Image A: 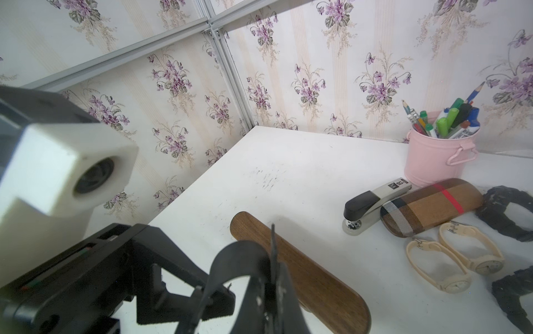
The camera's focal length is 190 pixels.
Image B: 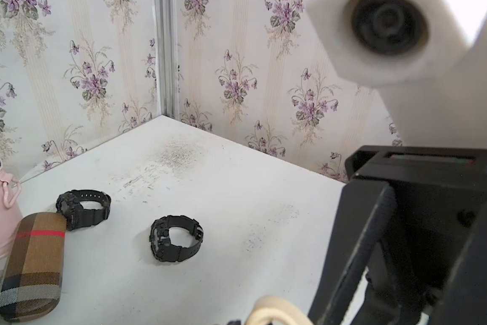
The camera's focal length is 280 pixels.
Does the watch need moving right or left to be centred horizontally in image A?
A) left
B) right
A
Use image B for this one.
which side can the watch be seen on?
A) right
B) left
B
